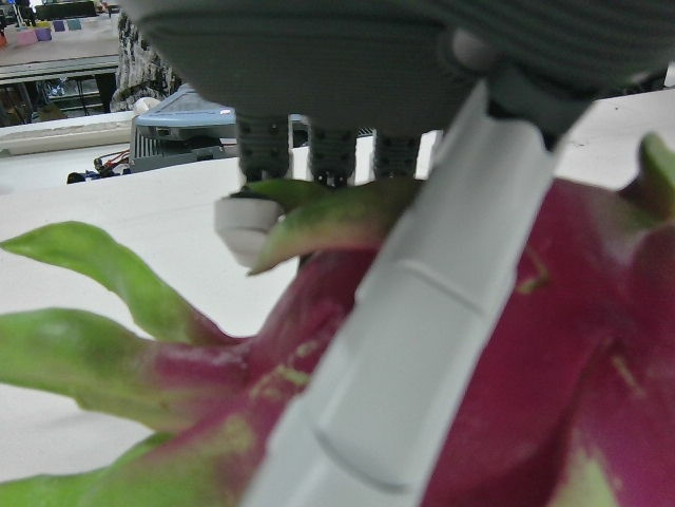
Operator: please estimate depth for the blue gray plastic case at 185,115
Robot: Estimated at 641 mm.
